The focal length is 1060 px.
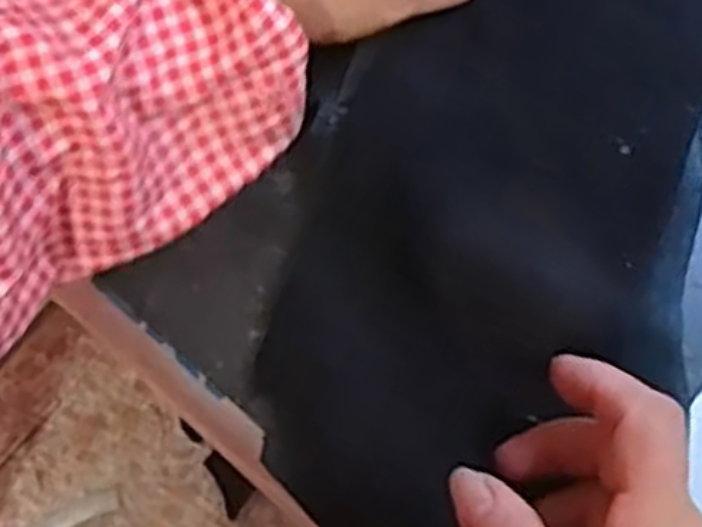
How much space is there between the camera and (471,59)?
371 millimetres

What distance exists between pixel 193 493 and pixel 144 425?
90 millimetres

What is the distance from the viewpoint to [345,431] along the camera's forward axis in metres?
0.36

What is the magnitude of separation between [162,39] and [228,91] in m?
0.03

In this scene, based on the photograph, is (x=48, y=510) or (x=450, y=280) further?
(x=48, y=510)

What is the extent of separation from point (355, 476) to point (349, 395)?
2.6 cm

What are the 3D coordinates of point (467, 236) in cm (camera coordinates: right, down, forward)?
(4.0, -1.0, 36.3)

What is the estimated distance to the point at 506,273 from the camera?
36.2 cm

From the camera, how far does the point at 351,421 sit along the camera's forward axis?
358 mm

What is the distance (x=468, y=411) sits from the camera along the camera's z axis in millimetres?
358

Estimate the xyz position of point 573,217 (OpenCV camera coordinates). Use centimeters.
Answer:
(7.7, -1.6, 36.4)

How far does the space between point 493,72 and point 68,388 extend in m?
0.90

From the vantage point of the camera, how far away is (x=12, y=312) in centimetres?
33.0

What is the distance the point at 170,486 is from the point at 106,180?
867mm

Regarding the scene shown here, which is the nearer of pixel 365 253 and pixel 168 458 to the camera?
pixel 365 253

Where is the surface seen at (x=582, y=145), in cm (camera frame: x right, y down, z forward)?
(8.1, -4.1, 36.7)

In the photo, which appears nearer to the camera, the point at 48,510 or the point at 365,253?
the point at 365,253

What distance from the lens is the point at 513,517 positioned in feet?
0.98

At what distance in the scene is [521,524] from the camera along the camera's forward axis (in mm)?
297

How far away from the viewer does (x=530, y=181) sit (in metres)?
0.36
